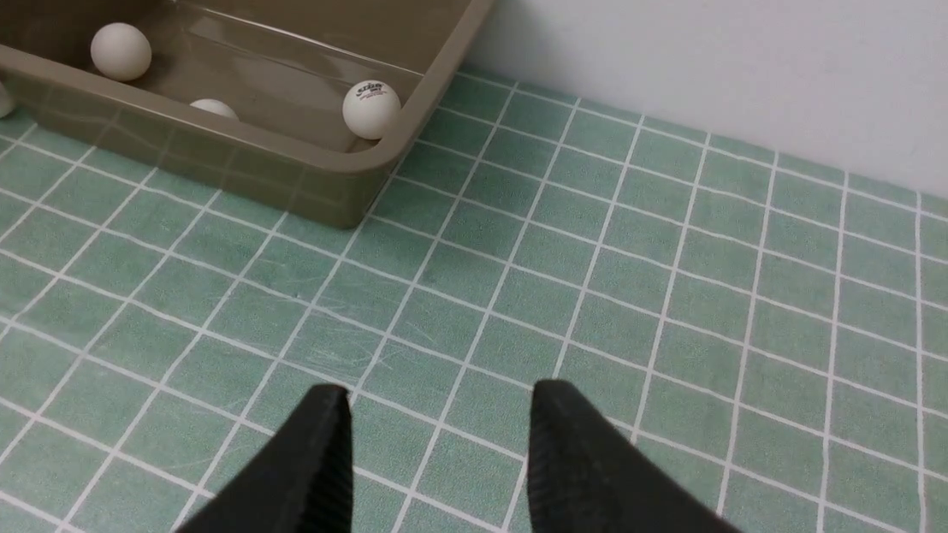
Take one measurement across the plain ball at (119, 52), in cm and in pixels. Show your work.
Physical size ≈ 4.1 cm
Edges: (91, 52), (151, 52)
Size in pixels = 151 - 91 = 60 px
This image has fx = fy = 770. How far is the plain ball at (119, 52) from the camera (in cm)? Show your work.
Depth = focal length * physical size / size in pixels = 770 * 4.1 / 60 = 52.6 cm
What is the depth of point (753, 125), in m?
0.554
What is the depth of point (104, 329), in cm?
43.3
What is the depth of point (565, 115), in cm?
57.3
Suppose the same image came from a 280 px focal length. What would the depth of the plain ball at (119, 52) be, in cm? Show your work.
Depth = focal length * physical size / size in pixels = 280 * 4.1 / 60 = 19.1 cm
